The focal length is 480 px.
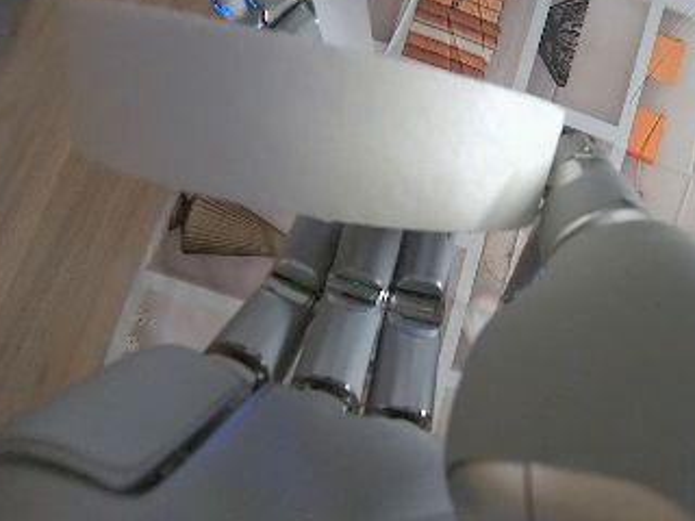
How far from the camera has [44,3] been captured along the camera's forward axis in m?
0.36

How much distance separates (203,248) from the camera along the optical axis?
1.898 feet

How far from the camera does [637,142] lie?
1.848 ft

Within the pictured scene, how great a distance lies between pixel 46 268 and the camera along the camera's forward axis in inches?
17.28

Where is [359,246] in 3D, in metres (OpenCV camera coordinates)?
(0.004, -0.003, 0.126)

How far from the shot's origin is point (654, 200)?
55.3 cm

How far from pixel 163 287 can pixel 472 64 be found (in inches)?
17.00

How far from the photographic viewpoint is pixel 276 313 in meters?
0.12

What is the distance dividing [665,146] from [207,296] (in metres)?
0.58

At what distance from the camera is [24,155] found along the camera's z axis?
385 mm

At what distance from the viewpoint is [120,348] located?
22.27 inches

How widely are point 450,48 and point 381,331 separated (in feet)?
1.81

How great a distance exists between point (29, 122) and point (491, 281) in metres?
0.44

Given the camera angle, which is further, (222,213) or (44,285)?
(222,213)

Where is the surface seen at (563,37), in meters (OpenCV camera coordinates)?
(0.270, -0.254, 0.586)

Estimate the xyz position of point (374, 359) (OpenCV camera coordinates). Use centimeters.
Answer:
(0.7, 2.2, 11.5)

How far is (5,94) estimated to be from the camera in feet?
1.17

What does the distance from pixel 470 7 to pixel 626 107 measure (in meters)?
0.22

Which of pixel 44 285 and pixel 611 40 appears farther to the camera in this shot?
pixel 611 40

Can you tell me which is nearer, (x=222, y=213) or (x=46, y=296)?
(x=46, y=296)

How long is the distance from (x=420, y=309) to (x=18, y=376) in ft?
1.44
